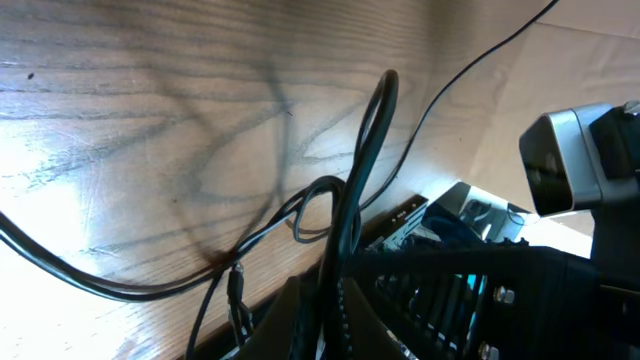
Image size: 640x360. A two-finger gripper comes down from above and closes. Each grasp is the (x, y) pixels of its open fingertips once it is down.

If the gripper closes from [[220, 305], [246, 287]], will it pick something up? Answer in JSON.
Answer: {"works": true}

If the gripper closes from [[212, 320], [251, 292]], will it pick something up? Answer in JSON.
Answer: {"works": true}

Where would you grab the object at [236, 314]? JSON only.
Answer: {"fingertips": [[218, 310], [249, 290]]}

